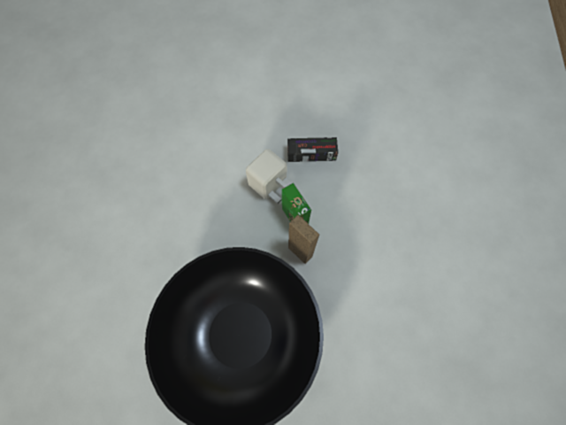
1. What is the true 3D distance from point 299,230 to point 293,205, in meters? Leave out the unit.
0.05
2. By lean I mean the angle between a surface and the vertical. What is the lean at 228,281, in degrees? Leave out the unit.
51
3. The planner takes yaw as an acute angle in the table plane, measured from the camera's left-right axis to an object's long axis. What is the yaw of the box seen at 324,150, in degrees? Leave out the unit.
2
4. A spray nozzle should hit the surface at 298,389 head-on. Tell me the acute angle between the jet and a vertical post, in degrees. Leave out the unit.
69
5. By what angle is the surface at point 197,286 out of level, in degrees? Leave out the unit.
49
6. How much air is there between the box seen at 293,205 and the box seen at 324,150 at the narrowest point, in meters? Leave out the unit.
0.05
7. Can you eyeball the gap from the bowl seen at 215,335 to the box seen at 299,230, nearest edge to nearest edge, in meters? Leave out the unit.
0.02
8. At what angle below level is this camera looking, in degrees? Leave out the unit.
70
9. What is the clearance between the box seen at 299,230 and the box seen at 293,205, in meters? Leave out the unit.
0.01
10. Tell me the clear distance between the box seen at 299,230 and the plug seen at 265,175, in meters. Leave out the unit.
0.04
